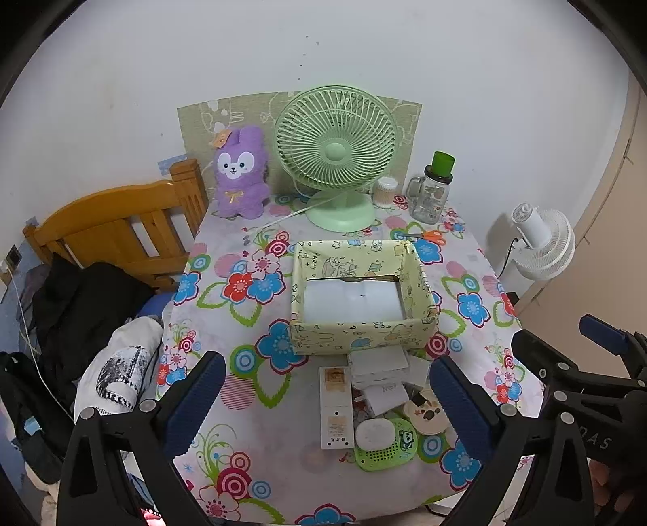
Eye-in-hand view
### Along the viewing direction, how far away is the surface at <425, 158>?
59.8 cm

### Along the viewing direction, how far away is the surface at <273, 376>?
34.9 cm

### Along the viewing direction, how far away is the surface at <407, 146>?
56.9 cm

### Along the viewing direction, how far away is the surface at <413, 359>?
35.1 cm

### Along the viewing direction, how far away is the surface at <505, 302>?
45.3 cm

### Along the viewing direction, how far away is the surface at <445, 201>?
53.8 cm

